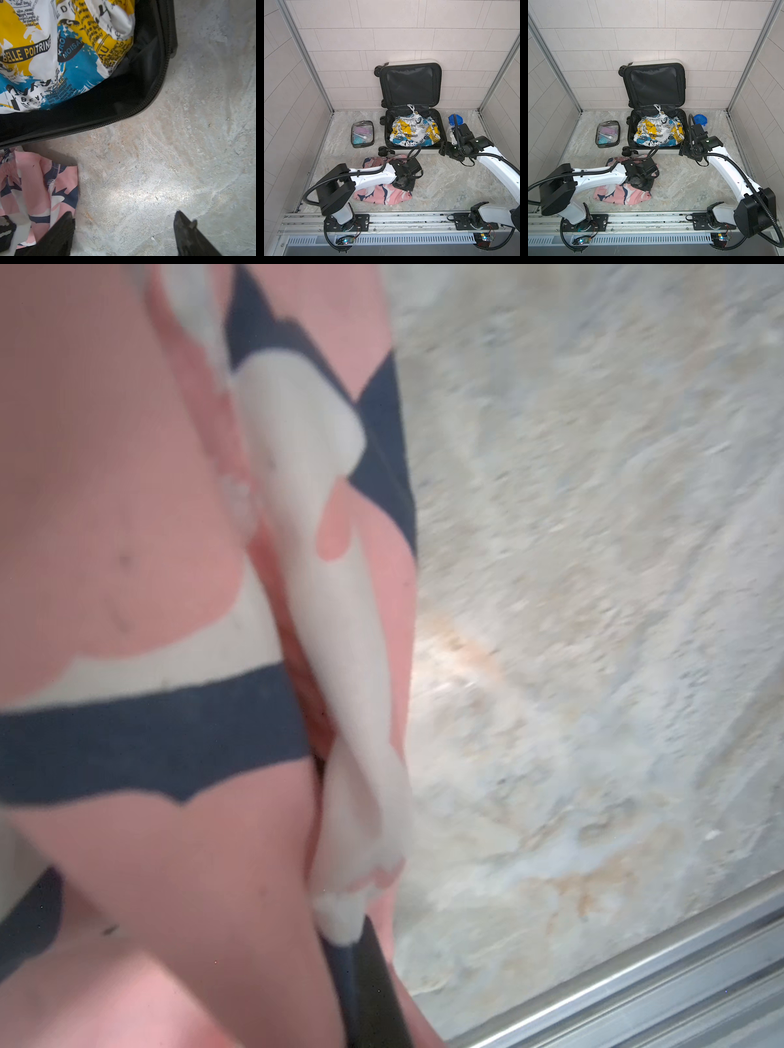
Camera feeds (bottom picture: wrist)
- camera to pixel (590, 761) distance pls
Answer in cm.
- 14 centimetres.
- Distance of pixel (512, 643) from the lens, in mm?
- 123 millimetres.
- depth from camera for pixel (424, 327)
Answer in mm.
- 95 millimetres.
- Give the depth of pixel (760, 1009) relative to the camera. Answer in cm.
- 21 centimetres.
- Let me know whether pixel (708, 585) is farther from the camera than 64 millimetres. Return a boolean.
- True
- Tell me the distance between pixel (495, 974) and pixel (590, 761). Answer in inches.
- 3 inches.
